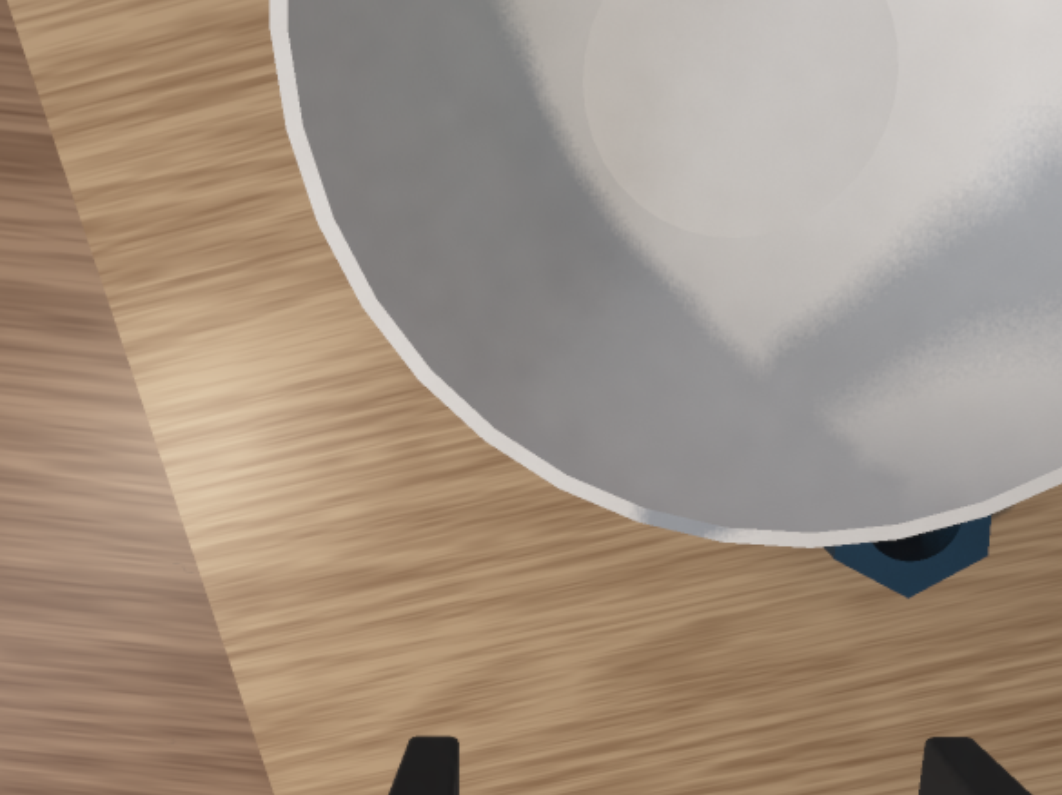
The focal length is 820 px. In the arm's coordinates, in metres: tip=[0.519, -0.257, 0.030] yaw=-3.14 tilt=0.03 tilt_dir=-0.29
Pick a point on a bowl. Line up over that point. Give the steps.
Bowl: at (723, 220)
Going straight down, the gripper lands at: (609, 491)
Error right in the image ≈ 0.026 m
Error up in the image ≈ 0.074 m
Image right, in the arm's axes = (cos(yaw), sin(yaw)) = (cos(-3.14), sin(-3.14)) = (-1.000, -0.002)
Image up, in the arm's axes = (-sin(yaw), cos(yaw)) = (0.002, -1.000)
Move = error right * image right + error up * image up = 0.026 * (-1.000, -0.002) + 0.074 * (0.002, -1.000) = (-0.026, -0.074) m
Goal = tip + move = (0.519, -0.257) + (-0.026, -0.074) = (0.493, -0.331) m
Distance to move = sqrt((-0.026)^2 + (-0.074)^2) = 0.078 m
Lined up before the move (within 0.02 m)? 0.078 >= 0.02, so no
